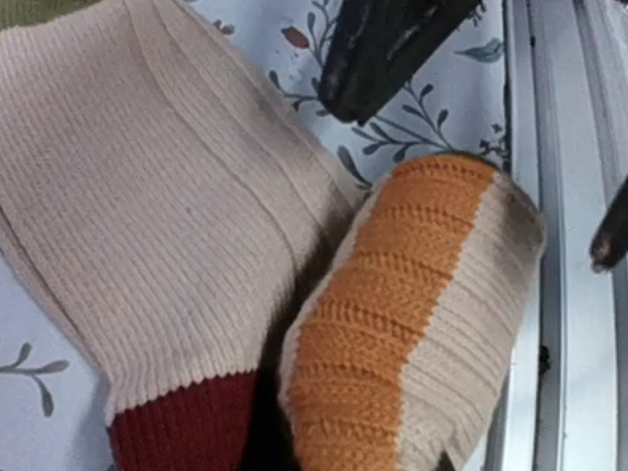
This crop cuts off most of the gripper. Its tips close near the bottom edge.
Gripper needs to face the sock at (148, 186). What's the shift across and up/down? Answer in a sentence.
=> Correction is 2.0 in to the left and 1.5 in up.
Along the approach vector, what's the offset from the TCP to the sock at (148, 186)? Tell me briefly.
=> Looks like 1.7 in.
